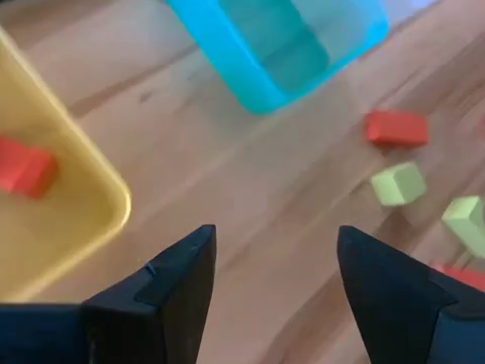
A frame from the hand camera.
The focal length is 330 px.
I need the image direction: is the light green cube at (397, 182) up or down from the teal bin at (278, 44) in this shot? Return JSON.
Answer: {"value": "down"}
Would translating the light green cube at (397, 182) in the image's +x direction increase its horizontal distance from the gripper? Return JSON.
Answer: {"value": true}
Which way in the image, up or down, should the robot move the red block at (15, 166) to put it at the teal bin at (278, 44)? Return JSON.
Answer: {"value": "up"}
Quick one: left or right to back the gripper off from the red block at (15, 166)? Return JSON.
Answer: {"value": "right"}
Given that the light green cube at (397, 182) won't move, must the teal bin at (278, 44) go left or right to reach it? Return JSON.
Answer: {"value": "right"}
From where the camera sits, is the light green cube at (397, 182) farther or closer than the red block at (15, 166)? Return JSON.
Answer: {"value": "farther"}
